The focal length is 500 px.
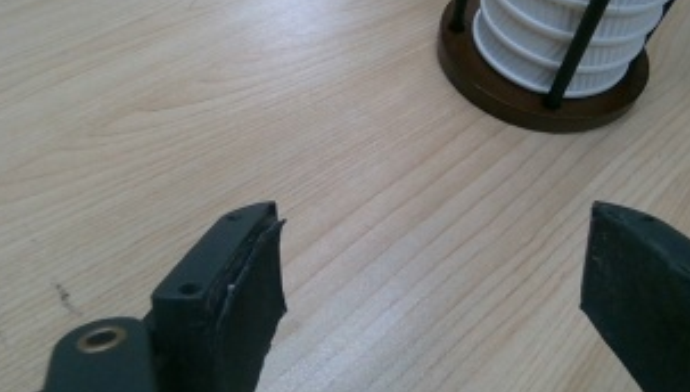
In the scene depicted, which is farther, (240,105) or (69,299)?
(240,105)

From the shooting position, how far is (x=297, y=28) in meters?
0.262

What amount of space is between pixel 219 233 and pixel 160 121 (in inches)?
5.89

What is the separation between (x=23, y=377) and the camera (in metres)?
0.162

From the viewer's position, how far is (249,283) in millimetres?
86

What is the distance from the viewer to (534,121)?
22.2cm

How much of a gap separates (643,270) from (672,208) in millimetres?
157

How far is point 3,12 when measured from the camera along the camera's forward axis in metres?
0.263

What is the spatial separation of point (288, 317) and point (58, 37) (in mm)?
188

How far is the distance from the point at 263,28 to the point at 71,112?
0.324 ft

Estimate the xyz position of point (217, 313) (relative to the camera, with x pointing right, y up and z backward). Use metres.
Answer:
(-0.019, -0.017, -0.074)

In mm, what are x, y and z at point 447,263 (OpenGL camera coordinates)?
(40, -26, -187)

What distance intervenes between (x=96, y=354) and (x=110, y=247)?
13.3 cm

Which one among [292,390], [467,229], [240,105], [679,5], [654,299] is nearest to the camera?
[654,299]

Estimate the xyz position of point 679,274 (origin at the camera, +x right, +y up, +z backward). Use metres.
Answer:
(0.049, -0.011, -0.068)

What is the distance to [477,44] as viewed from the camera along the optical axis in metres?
0.237

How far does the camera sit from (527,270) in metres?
0.186

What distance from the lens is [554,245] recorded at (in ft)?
0.630

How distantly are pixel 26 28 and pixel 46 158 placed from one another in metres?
0.088

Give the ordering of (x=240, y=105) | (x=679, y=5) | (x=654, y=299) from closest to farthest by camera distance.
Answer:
(x=654, y=299)
(x=240, y=105)
(x=679, y=5)

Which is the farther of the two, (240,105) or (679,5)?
(679,5)

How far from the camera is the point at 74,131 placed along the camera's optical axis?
22.0 centimetres

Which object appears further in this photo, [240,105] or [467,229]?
[240,105]
